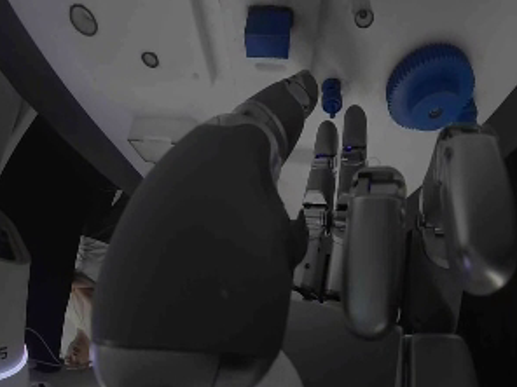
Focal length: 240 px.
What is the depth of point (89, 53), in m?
0.133
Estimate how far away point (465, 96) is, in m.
0.129
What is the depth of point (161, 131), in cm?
19.9
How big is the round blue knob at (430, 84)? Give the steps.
True size ≈ 5.0 cm
Opposite edges: (430, 44), (430, 129)
Size in the image = 129 − 44 = 85 px
